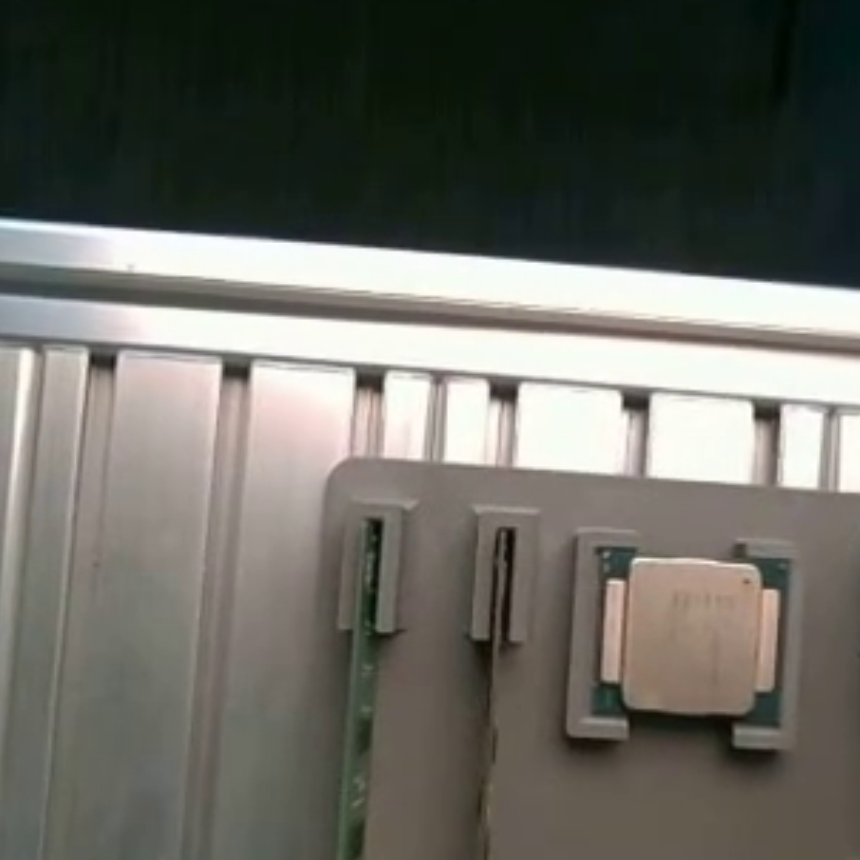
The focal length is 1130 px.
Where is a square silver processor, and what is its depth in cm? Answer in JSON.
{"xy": [690, 610], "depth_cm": 31.3}
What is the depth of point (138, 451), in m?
0.331
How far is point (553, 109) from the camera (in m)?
1.200
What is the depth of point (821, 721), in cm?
32.7
